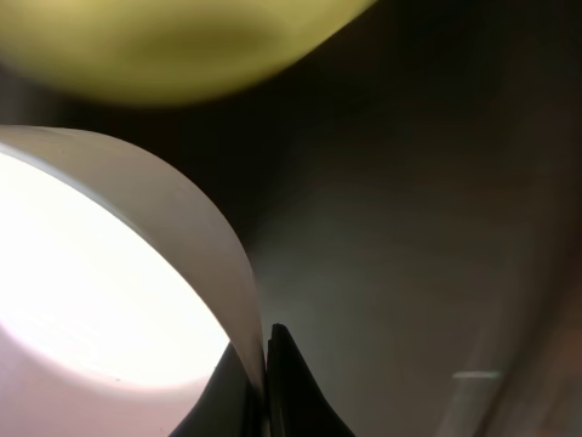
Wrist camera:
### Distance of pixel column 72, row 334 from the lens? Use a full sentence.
The distance between the lens and pixel column 72, row 334 is 12 cm.

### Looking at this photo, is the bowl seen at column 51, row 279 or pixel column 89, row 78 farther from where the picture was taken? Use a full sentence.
Of the bowl seen at column 51, row 279 and pixel column 89, row 78, the one with the larger depth is pixel column 89, row 78.

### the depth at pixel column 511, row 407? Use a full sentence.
Pixel column 511, row 407 appears at a camera distance of 19 cm.

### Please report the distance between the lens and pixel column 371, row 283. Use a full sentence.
From the viewpoint of this photo, pixel column 371, row 283 is 17 cm away.

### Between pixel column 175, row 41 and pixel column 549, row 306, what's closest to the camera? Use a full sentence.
Comparing pixel column 175, row 41 and pixel column 549, row 306, the smaller distance from the camera belongs to pixel column 175, row 41.

